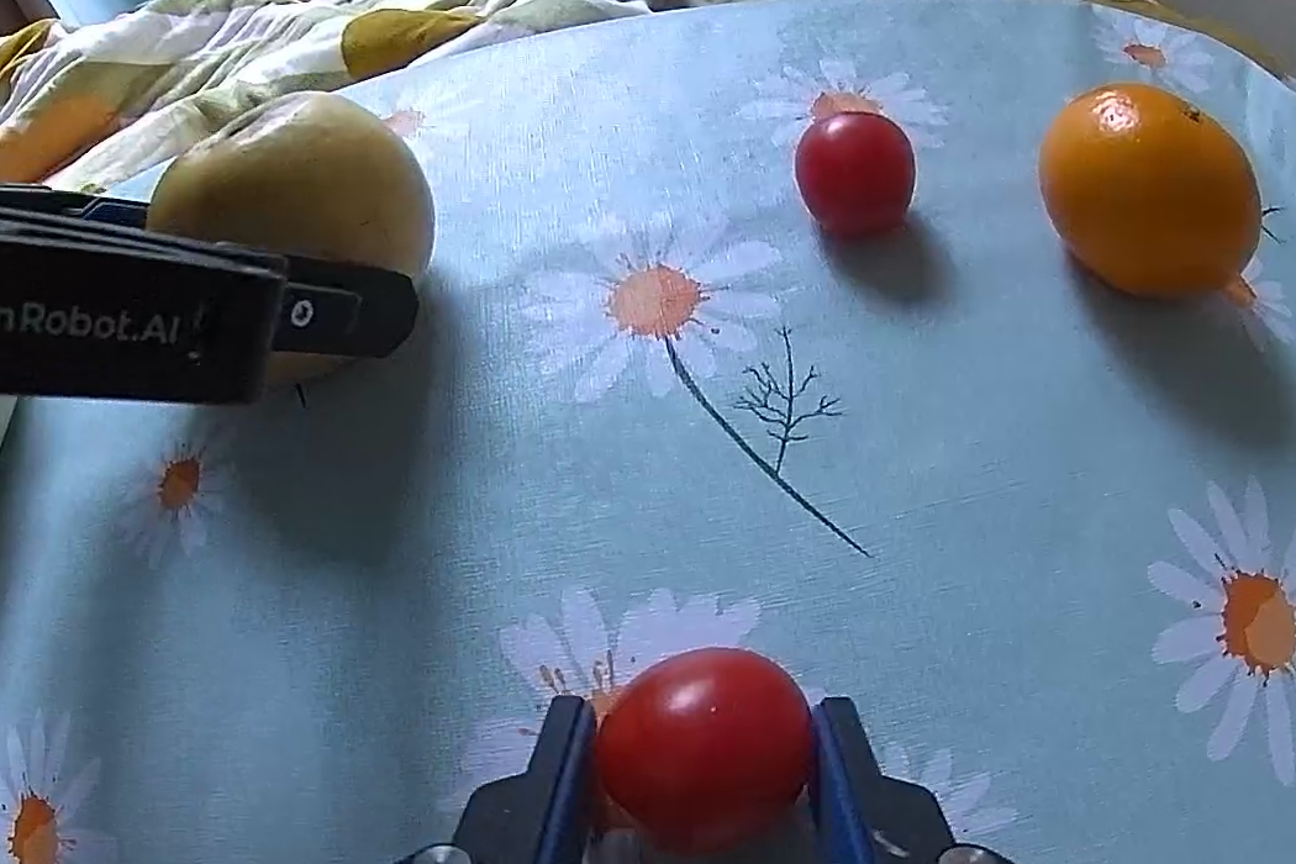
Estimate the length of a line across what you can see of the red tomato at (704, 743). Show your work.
True span: about 3.1 cm
Edge pixels: (700, 649), (709, 852)
Span in pixels = sqrt((709 - 700)^2 + (852 - 649)^2) = 203 px
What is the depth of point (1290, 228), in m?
0.177
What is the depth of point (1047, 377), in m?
0.156
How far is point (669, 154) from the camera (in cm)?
19.6
